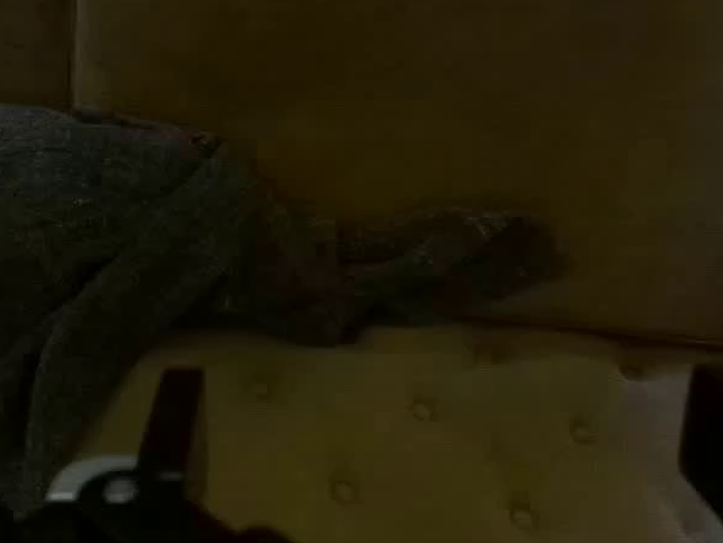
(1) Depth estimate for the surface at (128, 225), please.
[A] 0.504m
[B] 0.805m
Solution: B
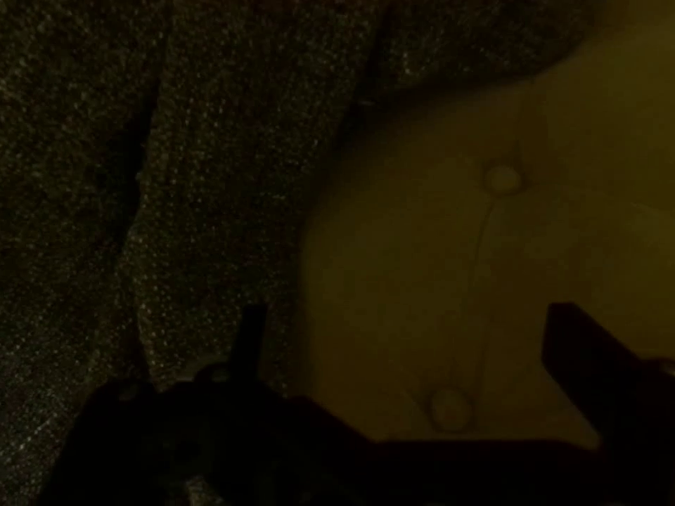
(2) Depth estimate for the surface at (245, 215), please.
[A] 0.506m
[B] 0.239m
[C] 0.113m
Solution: B
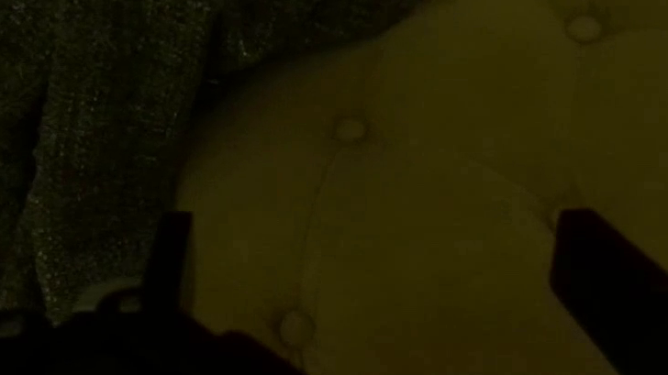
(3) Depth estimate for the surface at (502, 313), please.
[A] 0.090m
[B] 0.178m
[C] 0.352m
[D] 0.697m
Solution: C
